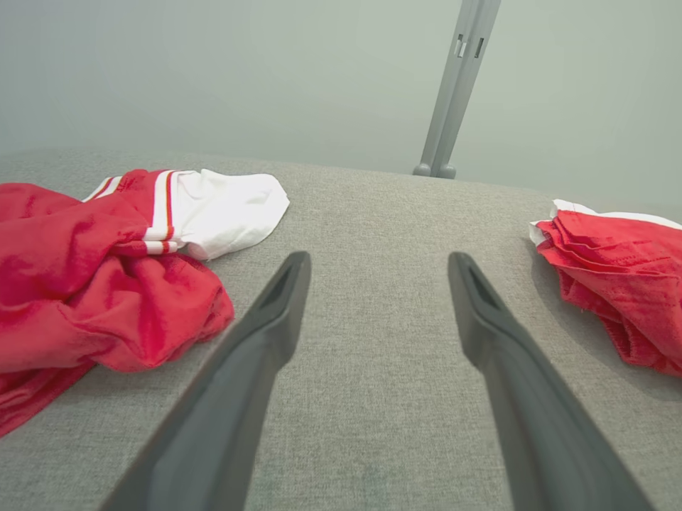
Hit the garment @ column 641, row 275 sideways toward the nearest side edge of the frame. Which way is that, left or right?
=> right
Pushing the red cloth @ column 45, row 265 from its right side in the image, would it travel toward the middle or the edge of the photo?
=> the edge
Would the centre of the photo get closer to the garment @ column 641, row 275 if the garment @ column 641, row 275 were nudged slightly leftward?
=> yes
